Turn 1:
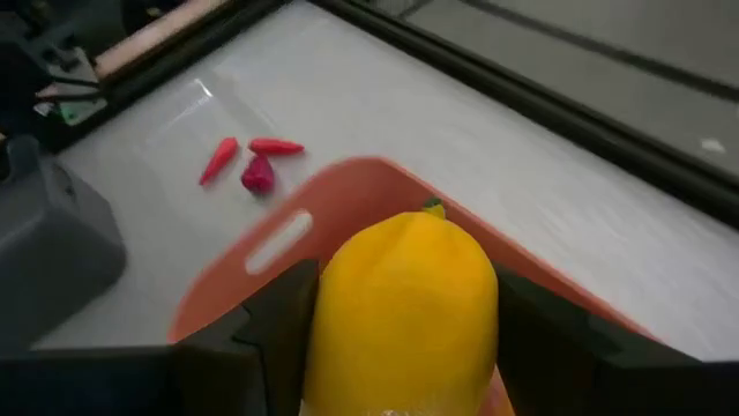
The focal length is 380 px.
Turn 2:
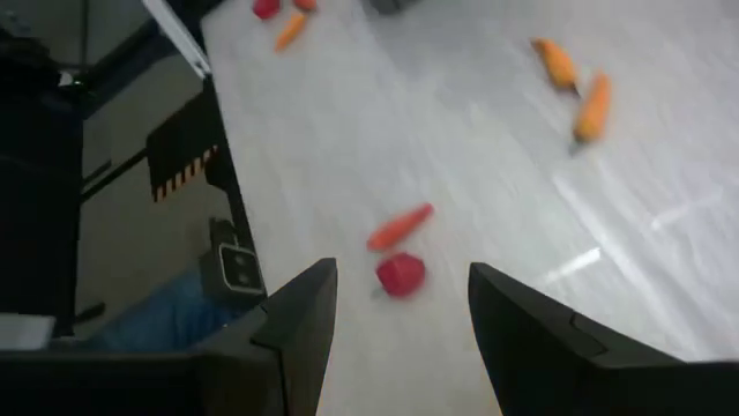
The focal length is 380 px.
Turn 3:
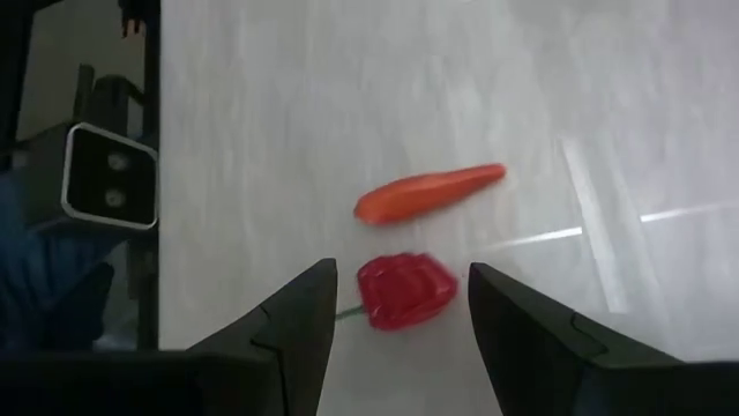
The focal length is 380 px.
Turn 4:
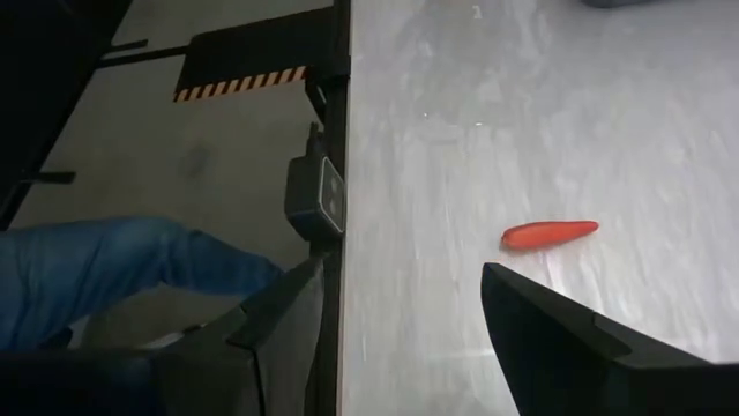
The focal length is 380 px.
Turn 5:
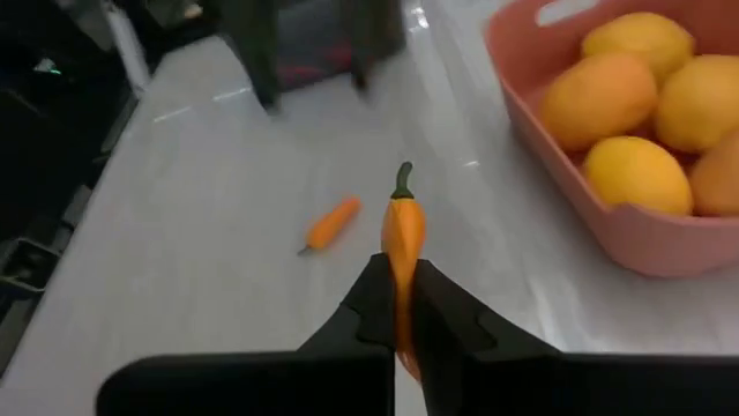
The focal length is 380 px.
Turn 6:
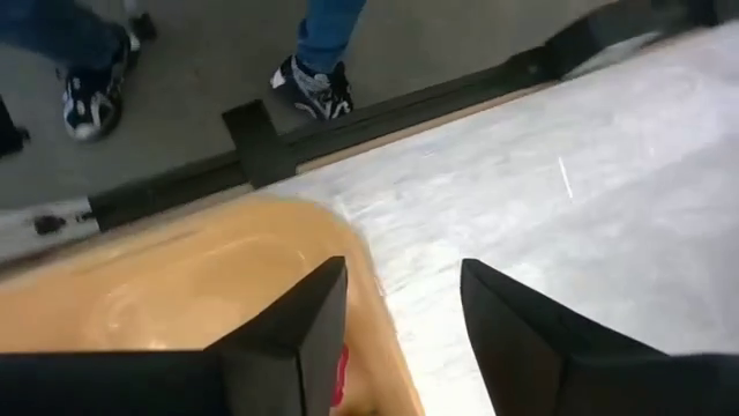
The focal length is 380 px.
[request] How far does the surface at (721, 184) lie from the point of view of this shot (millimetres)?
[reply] Estimated at 292 mm.
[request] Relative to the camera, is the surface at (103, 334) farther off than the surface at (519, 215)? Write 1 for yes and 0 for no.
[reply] 0
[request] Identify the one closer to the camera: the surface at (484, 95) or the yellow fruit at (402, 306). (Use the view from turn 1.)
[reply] It looks like the yellow fruit at (402, 306) is nearer.
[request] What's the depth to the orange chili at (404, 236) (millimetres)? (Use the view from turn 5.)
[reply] Maybe 107 mm.
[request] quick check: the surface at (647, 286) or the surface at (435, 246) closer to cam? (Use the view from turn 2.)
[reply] The closer one is the surface at (647, 286).
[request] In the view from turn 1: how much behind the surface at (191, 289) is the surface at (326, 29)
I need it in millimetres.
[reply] The gap is 255 mm.
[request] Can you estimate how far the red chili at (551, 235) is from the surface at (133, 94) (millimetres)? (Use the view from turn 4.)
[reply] About 2090 mm apart.
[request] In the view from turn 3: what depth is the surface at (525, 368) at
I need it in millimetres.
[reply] It's 74 mm away.
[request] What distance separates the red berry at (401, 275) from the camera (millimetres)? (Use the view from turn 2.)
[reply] 268 mm, roughly.
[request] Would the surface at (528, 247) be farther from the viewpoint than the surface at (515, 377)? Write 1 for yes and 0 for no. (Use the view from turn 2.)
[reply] 1
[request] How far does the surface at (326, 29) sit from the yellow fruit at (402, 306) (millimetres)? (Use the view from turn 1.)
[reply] Straight line: 436 mm.
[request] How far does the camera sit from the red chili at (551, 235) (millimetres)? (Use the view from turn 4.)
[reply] Somewhere near 233 mm.
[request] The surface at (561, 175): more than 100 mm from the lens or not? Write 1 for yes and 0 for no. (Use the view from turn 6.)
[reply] 1
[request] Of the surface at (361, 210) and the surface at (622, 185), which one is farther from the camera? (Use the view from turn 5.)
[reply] the surface at (361, 210)
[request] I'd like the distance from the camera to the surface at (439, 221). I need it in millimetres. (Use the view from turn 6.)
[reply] Approximately 230 mm.
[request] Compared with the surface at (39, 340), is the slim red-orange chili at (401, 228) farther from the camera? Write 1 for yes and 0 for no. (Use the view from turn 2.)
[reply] 0
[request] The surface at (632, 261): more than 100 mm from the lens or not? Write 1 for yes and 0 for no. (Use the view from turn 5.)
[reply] 1
